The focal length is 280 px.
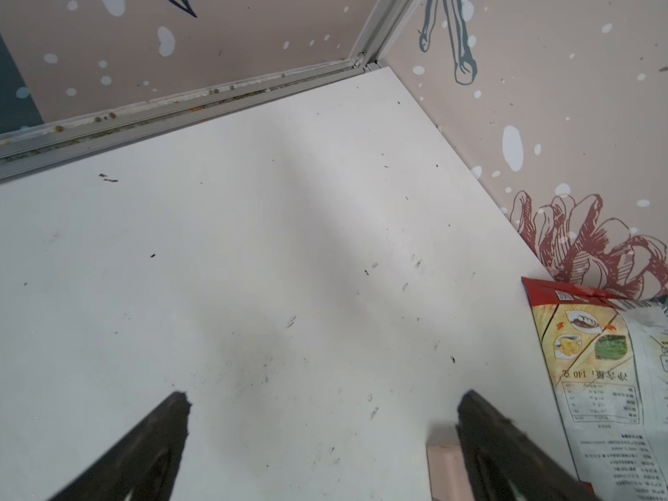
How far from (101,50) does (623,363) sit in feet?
1.974

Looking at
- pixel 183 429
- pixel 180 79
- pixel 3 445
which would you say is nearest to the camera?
pixel 183 429

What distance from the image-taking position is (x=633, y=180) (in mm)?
381

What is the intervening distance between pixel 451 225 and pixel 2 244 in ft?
1.372

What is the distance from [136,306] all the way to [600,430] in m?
0.479

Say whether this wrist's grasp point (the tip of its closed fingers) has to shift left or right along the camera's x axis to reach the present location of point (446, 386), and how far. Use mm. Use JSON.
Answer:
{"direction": "right", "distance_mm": 114}

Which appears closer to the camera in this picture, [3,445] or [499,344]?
[3,445]

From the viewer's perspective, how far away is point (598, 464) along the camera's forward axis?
317 mm

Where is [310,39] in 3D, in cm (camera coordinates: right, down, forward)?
(-3.4, -27.9, 39.1)

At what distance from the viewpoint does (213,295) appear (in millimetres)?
210

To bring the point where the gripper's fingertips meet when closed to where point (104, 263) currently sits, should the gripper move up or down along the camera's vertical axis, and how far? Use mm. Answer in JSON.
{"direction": "up", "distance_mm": 41}

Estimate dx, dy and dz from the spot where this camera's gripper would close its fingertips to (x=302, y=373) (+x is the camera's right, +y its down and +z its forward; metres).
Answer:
(-0.020, 0.041, 0.126)

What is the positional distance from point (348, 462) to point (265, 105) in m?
0.321

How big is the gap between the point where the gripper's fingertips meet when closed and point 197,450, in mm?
132

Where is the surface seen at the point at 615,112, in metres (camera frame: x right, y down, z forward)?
(0.347, -0.160, 0.361)

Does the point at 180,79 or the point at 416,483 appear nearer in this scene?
the point at 416,483

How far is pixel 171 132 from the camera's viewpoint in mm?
238

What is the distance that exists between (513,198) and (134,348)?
1.754 ft

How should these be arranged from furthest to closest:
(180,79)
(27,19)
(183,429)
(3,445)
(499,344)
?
(499,344) → (180,79) → (27,19) → (3,445) → (183,429)

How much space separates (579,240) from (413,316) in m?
0.340

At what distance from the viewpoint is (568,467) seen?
0.322 m

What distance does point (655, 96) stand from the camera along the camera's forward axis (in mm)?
337

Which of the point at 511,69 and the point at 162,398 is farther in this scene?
the point at 511,69

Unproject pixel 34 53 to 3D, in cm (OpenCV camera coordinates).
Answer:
(-22.2, -13.6, 19.4)

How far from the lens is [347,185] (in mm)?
317

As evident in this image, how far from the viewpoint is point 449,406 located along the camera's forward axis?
0.905 ft

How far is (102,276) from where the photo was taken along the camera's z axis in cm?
18.1
